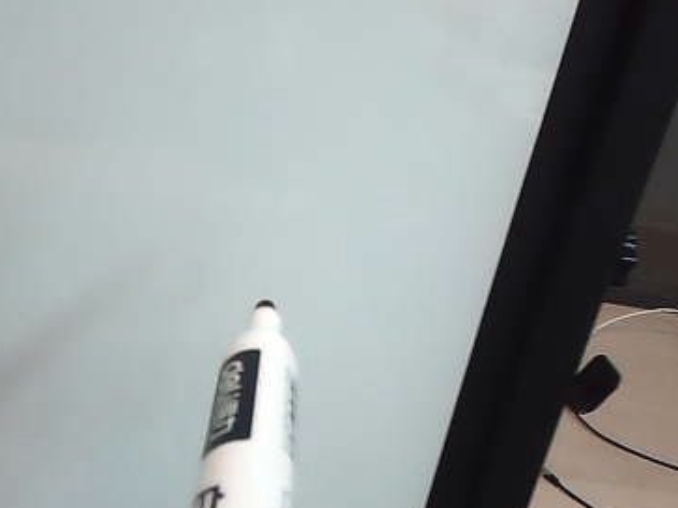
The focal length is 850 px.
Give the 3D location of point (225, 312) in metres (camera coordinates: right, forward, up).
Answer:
(-0.042, 0.313, -0.022)

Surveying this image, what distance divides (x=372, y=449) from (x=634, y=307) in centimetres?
243.4

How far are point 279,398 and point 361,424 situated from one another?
0.657 ft

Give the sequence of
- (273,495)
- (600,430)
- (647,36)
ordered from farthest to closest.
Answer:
(600,430)
(647,36)
(273,495)

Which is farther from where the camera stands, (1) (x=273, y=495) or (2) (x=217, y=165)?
(2) (x=217, y=165)

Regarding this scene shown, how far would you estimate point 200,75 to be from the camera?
27.7 cm

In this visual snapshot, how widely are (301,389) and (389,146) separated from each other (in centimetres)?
10.2

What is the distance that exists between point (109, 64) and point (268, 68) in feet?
0.17

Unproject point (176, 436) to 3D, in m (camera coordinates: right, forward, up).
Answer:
(-0.064, 0.333, -0.072)

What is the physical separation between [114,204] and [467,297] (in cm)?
13.3

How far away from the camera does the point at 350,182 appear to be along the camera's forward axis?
29.6 cm

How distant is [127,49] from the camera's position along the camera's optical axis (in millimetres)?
272

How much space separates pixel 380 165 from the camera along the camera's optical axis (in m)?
0.29

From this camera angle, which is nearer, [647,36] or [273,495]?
[273,495]

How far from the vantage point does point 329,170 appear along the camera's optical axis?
0.29m

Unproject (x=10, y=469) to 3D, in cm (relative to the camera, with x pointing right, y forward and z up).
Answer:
(-13.1, 33.4, -8.6)

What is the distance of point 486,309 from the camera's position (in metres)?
0.32

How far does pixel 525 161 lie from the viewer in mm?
297

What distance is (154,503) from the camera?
13.59 inches

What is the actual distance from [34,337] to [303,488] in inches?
4.87

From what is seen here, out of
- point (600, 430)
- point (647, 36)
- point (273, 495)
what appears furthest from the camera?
point (600, 430)

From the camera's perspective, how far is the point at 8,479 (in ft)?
1.10

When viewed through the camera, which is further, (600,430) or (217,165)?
(600,430)
